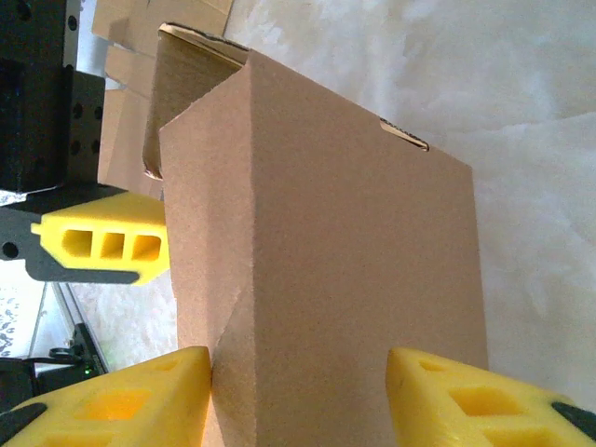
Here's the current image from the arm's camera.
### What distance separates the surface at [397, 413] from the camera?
about 8.7 cm

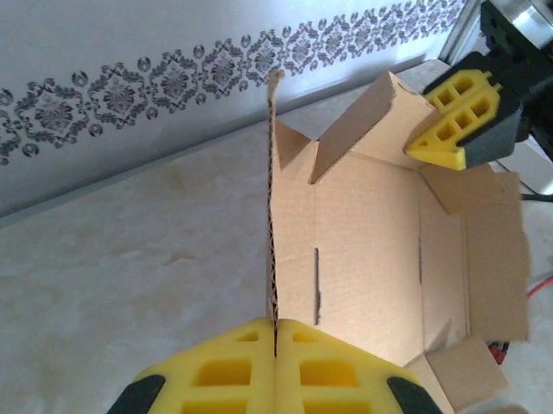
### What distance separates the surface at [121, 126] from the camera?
about 36.8 cm

